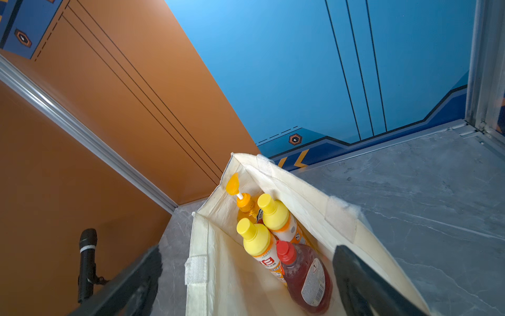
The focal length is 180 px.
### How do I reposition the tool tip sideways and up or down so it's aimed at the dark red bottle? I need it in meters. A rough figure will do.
Right 0.10 m, down 0.23 m

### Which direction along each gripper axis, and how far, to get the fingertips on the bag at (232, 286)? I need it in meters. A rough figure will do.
Left 0.03 m, down 0.26 m, forward 0.13 m

